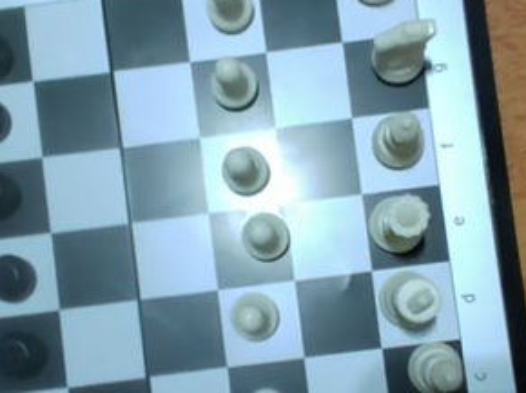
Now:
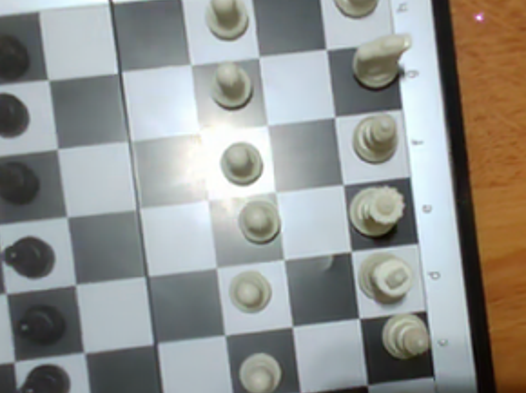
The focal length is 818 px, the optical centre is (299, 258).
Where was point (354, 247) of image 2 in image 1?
[375, 265]
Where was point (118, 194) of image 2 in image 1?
[108, 207]
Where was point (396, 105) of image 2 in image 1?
[422, 104]
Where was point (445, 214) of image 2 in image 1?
[480, 227]
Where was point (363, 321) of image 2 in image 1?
[386, 351]
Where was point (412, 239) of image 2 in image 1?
[442, 256]
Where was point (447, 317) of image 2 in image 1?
[484, 347]
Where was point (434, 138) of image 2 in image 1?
[466, 140]
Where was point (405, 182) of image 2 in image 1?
[433, 190]
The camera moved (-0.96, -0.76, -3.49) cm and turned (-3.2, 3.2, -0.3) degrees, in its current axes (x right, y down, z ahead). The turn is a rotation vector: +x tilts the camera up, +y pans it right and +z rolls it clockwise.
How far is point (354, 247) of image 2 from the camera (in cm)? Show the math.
Same point in image 1: (375, 265)
Lens distortion: small
Corrected for the turn = (375, 265) rotated by (3.2, -3.2, 0.3) degrees = (329, 220)
Parallax in y = 220 − 247 = -27 px
Pixels from centre = 220 − 258 = -38 px
Depth = (focal length × move down − pixels from centre × move ahead) / parallax = (818 × (-0.76) − (-38) × (-3.49)) / (-27) = (-621.68 − 132.62) / (-27) = -754.3 / (-27) = 27.9 cm
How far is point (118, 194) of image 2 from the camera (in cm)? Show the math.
Same point in image 1: (108, 207)
Lens distortion: small
Corrected for the turn = (108, 207) rotated by (3.2, -3.2, 0.3) degrees = (58, 159)
Parallax in x = 58 − 118 = -60 px
Pixels from centre = 58 − 299 = -241 px
Depth = (focal length × move right − pixels from centre × move ahead) / parallax = (818 × (-0.96) − (-241) × (-3.49)) / (-60) = (-785.28 − 841.09) / (-60) = -1626.37 / (-60) = 27.1 cm
